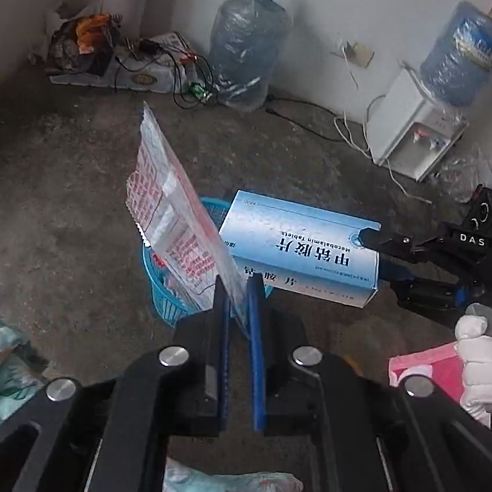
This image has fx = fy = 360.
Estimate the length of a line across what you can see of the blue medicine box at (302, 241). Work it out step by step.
Physical size ~ 7.7 cm
Endpoints: (291, 290), (311, 206)
Apparent size = sqrt((311 - 291)**2 + (290 - 206)**2) = 86 px
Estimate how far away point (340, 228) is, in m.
0.306
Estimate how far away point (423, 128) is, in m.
1.216
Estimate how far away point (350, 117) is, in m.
1.527
